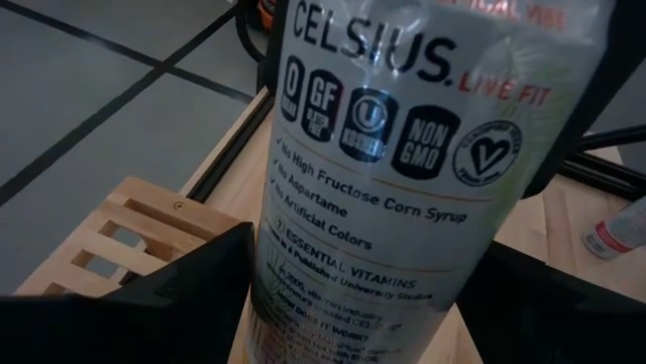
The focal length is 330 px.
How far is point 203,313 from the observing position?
0.226 ft

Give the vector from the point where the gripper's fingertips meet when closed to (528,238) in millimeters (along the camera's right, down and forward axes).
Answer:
(329, 69, 431)

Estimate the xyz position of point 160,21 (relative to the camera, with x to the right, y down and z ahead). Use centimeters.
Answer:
(-110.2, -109.5, 217.2)

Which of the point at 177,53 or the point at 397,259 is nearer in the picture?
the point at 397,259

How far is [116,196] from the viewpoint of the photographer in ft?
0.899

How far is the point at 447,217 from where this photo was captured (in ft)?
0.209

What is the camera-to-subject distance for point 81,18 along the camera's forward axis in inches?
80.31

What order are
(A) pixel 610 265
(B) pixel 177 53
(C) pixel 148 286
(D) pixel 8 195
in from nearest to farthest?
(C) pixel 148 286 < (A) pixel 610 265 < (D) pixel 8 195 < (B) pixel 177 53

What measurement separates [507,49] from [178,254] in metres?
0.262

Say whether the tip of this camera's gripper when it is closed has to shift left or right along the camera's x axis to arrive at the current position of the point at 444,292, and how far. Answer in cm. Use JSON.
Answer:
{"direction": "right", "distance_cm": 1.8}

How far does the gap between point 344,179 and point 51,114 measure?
6.675 feet

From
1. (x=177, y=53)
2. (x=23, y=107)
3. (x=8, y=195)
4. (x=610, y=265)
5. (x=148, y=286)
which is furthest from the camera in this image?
(x=177, y=53)

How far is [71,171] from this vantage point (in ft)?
4.605

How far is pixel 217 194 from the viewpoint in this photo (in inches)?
18.98

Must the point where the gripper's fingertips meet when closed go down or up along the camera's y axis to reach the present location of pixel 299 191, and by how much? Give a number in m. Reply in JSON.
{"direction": "up", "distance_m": 0.018}

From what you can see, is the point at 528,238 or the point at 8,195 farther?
the point at 8,195

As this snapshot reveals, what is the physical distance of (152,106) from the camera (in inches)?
67.64

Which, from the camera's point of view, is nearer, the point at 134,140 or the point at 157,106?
the point at 134,140

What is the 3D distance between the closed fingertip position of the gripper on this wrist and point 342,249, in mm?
42

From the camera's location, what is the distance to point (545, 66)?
5.1cm

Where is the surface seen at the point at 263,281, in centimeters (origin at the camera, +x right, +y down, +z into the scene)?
(-1.6, 2.6, 8.8)

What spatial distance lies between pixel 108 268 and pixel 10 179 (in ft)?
5.149

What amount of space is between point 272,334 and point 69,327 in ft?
0.201

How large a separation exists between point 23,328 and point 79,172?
67.78 inches

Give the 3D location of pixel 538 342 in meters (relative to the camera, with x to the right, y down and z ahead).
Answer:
(0.044, 0.032, 0.066)

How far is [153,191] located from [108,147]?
1515 millimetres

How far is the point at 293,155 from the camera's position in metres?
0.068
